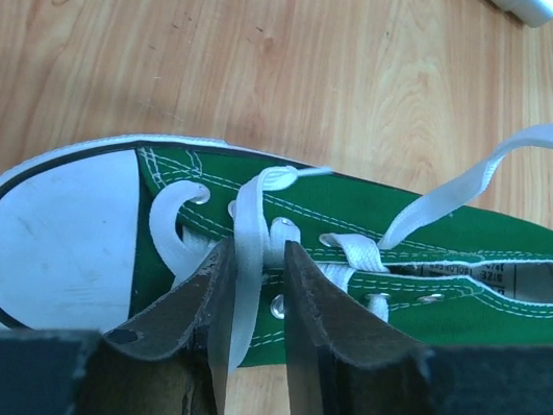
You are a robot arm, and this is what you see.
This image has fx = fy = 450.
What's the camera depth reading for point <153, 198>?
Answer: ~15.3 cm
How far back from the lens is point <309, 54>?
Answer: ~23.0 cm
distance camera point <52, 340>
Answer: ~3.4 cm
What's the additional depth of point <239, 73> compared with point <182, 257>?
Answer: ~7.0 cm
